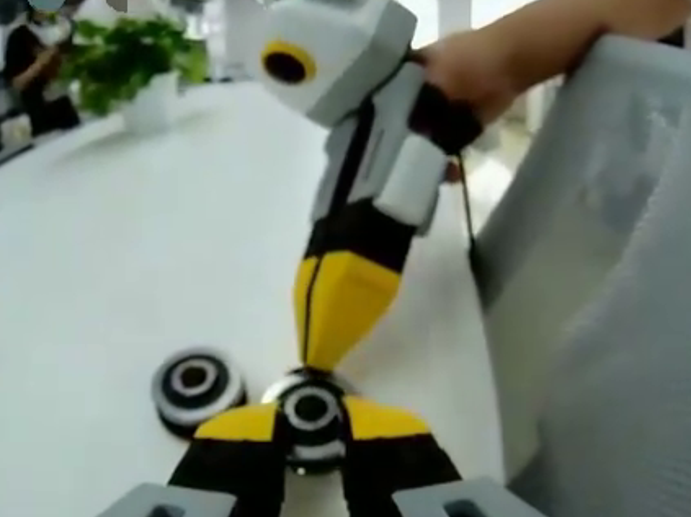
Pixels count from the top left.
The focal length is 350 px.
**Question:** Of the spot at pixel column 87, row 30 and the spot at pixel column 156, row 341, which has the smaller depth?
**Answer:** spot at pixel column 156, row 341

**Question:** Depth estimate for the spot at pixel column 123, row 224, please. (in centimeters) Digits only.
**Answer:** 29

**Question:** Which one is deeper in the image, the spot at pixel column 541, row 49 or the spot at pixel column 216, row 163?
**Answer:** spot at pixel column 216, row 163

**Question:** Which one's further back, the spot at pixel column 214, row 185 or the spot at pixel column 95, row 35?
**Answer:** spot at pixel column 95, row 35

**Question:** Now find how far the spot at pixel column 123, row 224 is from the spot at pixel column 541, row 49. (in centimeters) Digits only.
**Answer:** 38

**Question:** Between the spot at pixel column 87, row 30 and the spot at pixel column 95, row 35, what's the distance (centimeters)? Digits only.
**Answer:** 3

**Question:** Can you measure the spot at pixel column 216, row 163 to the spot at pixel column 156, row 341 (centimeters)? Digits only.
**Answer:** 32

